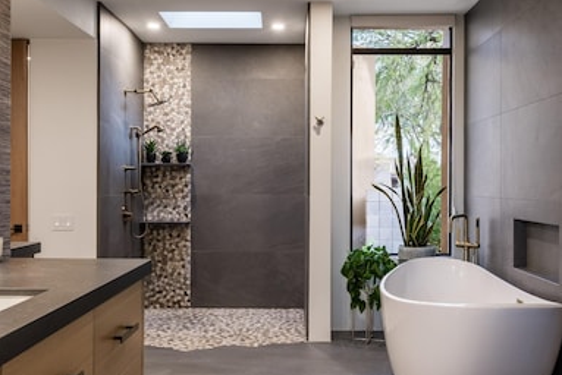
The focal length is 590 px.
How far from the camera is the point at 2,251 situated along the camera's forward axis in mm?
2561

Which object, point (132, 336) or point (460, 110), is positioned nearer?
point (132, 336)

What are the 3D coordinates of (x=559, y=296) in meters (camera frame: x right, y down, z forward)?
(1.51, 0.59, 3.16)

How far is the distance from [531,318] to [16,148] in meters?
3.69

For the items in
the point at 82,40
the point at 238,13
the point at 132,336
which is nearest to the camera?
the point at 132,336

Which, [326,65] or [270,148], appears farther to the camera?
[270,148]

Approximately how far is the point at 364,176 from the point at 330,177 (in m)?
0.46

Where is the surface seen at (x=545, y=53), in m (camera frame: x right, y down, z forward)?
(1.50, -0.76, 3.30)

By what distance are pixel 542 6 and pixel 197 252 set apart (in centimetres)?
376

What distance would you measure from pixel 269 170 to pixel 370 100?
52.7 inches

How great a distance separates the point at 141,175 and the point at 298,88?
1750mm

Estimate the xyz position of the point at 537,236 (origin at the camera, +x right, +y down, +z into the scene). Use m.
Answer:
(1.58, 0.30, 3.59)

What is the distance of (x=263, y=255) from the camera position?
18.9 feet

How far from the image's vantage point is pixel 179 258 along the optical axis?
581 cm

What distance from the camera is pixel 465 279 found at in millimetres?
4060

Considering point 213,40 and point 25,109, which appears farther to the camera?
point 213,40

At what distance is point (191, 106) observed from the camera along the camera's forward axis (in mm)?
5796

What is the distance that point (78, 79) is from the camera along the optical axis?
4.40 m

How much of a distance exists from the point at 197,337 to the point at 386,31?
2973mm

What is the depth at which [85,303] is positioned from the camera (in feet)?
5.39

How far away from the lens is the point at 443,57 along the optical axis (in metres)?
4.91

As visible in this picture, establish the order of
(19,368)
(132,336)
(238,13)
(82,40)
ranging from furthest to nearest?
(238,13), (82,40), (132,336), (19,368)

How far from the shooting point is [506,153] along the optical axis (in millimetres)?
3863
